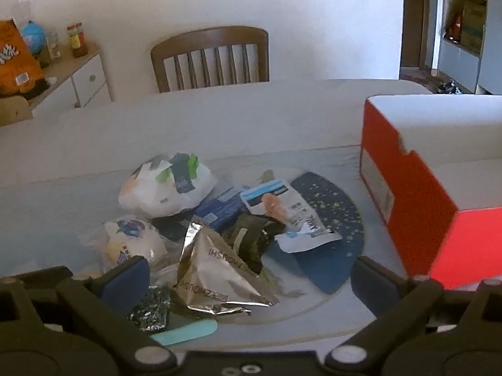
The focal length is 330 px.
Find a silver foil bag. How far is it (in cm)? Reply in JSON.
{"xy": [215, 285], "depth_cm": 26.2}
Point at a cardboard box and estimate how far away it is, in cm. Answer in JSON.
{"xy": [479, 189], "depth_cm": 38.0}
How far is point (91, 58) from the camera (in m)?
1.141
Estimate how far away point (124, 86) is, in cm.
134.2
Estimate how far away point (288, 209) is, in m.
0.367
